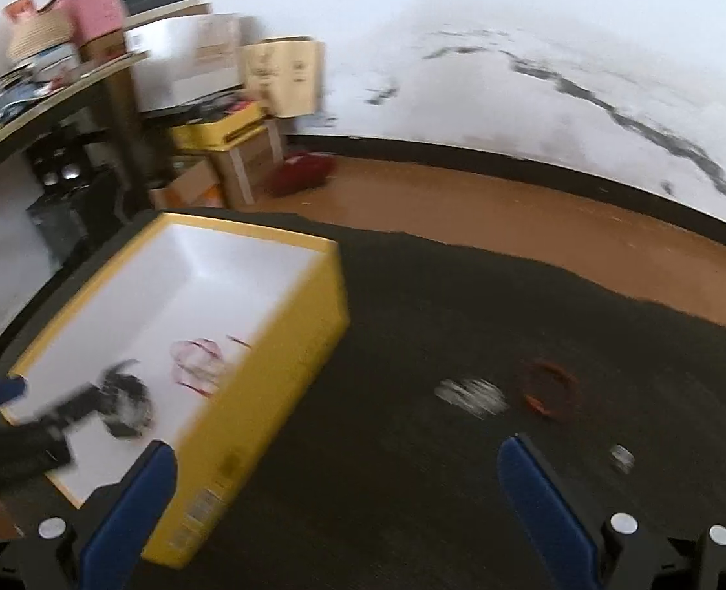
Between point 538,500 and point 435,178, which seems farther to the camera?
point 435,178

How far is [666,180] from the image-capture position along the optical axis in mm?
1183

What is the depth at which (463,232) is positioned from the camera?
1302mm

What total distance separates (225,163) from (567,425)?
139.2 centimetres

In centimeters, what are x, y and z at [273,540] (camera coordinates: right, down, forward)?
(-7.1, 19.8, 27.1)

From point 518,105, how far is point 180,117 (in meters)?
1.207

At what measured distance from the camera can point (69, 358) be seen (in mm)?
352

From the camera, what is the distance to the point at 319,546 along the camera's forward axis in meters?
0.267

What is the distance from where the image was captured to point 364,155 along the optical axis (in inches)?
67.85

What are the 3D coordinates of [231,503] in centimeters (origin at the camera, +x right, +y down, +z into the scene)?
(-11.3, 17.9, 29.6)

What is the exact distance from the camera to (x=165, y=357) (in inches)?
16.45

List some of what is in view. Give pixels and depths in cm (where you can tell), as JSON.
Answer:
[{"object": "bracelet", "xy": [547, 397]}, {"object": "yellow box", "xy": [273, 374], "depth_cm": 32.0}]

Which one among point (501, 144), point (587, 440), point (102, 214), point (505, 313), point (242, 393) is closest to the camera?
point (242, 393)

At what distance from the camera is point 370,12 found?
1.255 meters

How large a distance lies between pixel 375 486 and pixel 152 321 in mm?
349

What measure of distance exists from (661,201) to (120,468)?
1817 millimetres

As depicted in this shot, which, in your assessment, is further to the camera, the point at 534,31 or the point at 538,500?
the point at 534,31

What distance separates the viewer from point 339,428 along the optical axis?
346 millimetres
